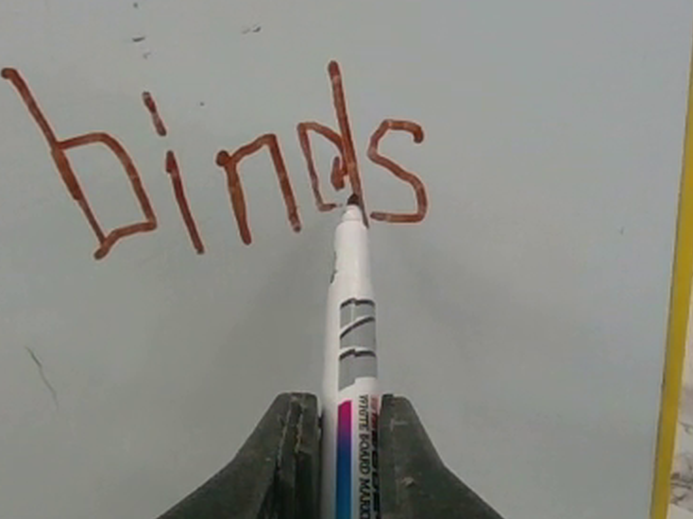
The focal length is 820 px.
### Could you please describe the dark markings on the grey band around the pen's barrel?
The grey band has dark, slightly slanted stripes across it.

### If I'm looking through this camera, how far away is the slim white marker pen located at [352, 314] (meters)?
0.160 metres.

### Between the reddish handwritten words located at [233, 193] and the slim white marker pen located at [352, 314], how far is it (meters)?
0.069 metres.

### Estimate the real-world distance between the spot at pixel [633, 144] and the spot at pixel [106, 442]. I need it in meters.
0.176 metres.

### How far is the reddish handwritten words located at [233, 193] from me, looking through this camera (meters)?
0.215 metres.

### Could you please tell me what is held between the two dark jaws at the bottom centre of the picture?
A whiteboard marker

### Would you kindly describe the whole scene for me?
A dark two-jawed gripper holds a marker upright in front of a pale grey-white board. Lowercase letters are handwritten in reddish brown across the upper left of the board, and a few small dark marks are scattered around. A yellow strip runs along the right side, with a bit of a lighter surface beyond it.

